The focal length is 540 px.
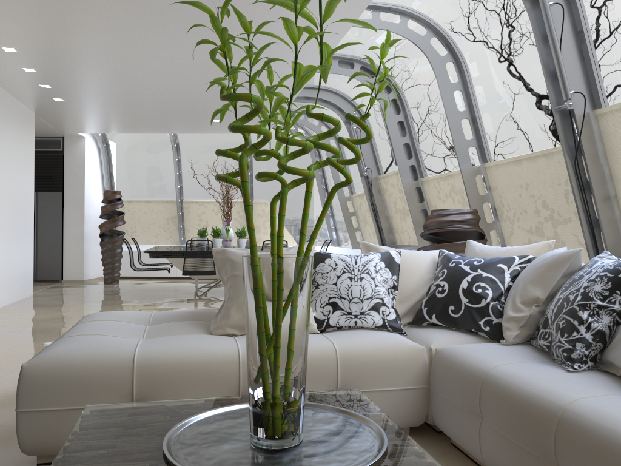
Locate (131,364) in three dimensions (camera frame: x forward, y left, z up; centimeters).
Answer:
(234, 78, -57)

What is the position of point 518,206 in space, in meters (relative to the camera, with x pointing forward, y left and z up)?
(5.15, -1.99, 0.25)

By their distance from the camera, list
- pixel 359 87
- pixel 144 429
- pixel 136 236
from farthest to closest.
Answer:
pixel 136 236
pixel 359 87
pixel 144 429

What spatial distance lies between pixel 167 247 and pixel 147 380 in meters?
7.04

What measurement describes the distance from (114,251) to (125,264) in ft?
4.35

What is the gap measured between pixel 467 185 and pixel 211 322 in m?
3.38

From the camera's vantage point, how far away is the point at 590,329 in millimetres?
2073

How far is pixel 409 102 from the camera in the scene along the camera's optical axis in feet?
22.5

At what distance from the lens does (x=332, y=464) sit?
1.35 m

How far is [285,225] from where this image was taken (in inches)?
472

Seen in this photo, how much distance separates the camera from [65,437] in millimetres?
2260

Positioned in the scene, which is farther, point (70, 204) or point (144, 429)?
point (70, 204)

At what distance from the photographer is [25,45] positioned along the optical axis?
18.0 feet

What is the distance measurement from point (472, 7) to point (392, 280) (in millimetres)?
3064

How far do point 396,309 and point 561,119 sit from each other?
208 cm

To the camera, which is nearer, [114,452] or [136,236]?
[114,452]

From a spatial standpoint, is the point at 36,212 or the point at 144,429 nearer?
the point at 144,429

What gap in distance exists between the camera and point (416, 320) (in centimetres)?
301

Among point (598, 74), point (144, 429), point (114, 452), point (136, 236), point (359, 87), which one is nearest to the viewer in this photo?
point (114, 452)

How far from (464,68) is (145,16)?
3.10 meters

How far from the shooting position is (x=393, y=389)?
2.57m

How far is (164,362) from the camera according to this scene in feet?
7.77

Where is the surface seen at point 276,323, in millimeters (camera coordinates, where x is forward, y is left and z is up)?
(1428, 89, -239)
